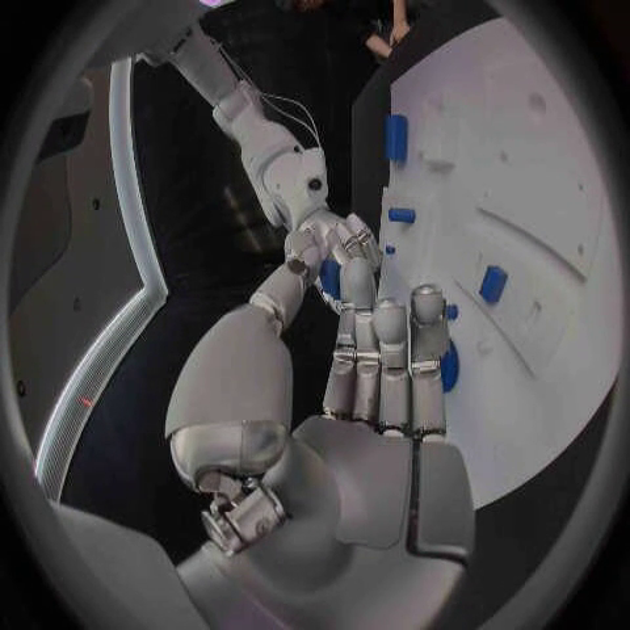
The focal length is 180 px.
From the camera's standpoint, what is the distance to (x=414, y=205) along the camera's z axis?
214 millimetres

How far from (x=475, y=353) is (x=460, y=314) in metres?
0.04

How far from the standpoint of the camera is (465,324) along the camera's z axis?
0.15 metres

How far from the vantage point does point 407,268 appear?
26.0 cm

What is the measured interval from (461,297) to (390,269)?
205 millimetres

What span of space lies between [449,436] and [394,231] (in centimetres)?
27.2

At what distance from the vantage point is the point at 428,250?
0.679ft

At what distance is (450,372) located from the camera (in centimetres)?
16.2

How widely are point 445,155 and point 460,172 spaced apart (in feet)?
0.09

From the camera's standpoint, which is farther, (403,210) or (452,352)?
(403,210)

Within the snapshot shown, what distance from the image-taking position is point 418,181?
0.21 meters

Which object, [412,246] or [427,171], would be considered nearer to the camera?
[427,171]

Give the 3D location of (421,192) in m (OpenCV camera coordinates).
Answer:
(0.149, -0.141, 0.204)

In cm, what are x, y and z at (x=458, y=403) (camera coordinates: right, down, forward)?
(16.2, 8.1, 15.6)

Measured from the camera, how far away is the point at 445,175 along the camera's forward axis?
151mm

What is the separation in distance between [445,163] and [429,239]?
0.269ft

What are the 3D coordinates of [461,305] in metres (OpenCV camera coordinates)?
(0.157, -0.010, 0.156)

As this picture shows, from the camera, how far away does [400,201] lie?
0.25 m

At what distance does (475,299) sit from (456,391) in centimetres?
9.1

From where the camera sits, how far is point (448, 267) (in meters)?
0.17
